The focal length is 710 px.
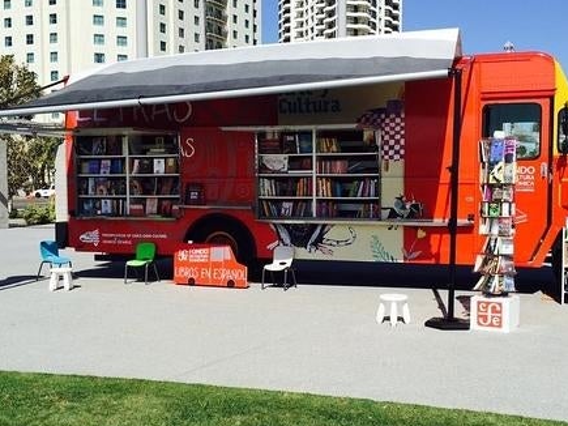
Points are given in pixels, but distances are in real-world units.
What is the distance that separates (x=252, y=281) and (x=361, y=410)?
22.4 ft

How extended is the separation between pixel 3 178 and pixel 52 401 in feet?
72.0

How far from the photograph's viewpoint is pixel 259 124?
11.1 m

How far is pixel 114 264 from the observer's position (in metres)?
14.3

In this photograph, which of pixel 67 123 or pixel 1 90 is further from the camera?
pixel 1 90

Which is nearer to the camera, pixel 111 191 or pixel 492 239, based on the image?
pixel 492 239

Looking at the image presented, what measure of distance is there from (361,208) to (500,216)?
10.9 ft

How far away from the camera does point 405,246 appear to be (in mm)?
10325

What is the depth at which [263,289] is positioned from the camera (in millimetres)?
11003

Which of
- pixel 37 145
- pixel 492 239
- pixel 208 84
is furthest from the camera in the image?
pixel 37 145

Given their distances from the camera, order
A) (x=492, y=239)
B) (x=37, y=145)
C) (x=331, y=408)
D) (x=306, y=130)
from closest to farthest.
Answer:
(x=331, y=408)
(x=492, y=239)
(x=306, y=130)
(x=37, y=145)

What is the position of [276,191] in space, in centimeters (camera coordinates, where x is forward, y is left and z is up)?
(1135, 12, 34)

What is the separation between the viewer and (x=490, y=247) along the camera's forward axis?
311 inches

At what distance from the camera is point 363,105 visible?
34.6 feet

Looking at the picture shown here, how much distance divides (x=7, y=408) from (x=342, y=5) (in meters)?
18.3

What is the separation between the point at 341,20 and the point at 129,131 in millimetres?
13615

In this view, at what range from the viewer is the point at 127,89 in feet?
32.7

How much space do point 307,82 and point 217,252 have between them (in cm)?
353

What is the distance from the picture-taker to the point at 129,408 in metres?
5.04

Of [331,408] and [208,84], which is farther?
[208,84]

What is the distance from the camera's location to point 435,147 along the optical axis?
33.4 feet

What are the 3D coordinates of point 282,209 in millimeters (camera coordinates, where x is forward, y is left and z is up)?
(11323, 19, 52)

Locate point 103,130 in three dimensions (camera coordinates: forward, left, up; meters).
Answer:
(12.05, 3.00, 1.38)
